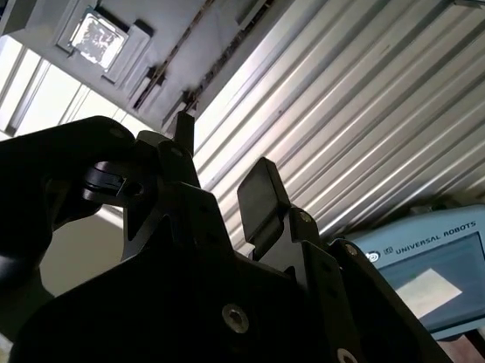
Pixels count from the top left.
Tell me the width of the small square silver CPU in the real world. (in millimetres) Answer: 36
